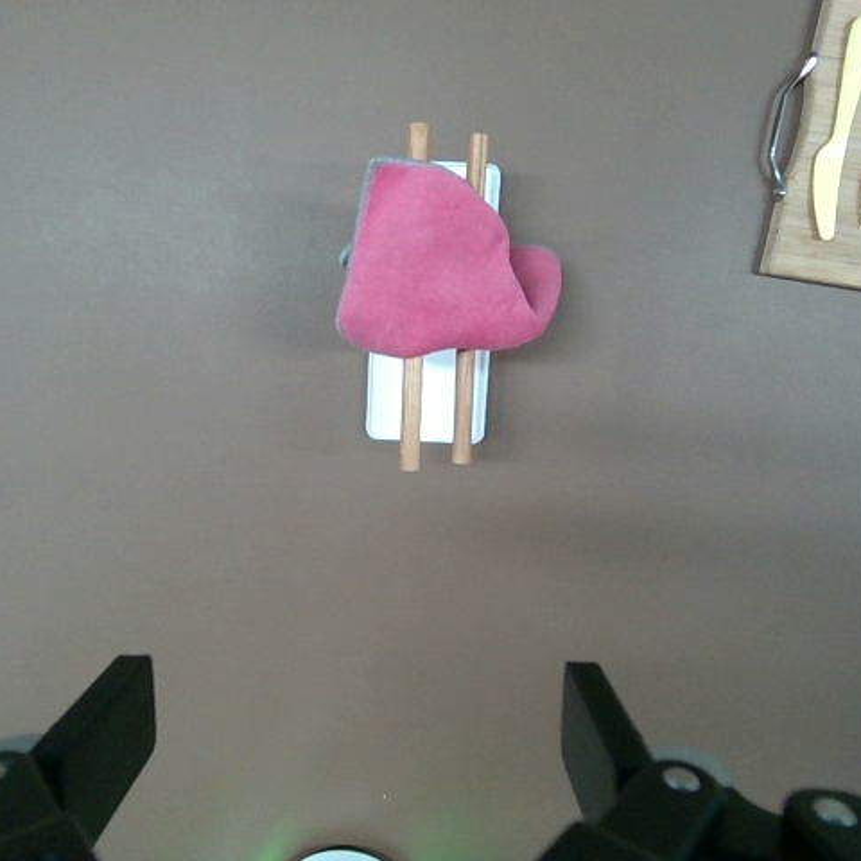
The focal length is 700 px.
Input: Looking at this frame, how far are the fingertips from the fabric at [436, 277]? In inches, please. Answer in a sentence.
Output: That's about 14.1 inches.
